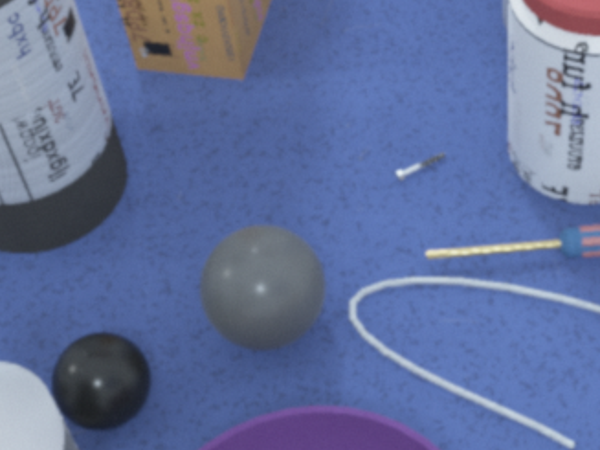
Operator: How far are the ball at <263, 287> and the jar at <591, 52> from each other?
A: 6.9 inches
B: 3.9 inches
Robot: A
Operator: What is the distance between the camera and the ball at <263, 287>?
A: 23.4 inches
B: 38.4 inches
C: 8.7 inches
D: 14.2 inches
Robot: A
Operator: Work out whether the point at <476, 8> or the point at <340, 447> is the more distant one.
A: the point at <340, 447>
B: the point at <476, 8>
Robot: B
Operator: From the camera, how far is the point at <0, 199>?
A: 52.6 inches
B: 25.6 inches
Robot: B
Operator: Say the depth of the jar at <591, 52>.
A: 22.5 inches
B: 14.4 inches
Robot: A
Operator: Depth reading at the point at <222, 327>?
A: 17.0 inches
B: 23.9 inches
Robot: B
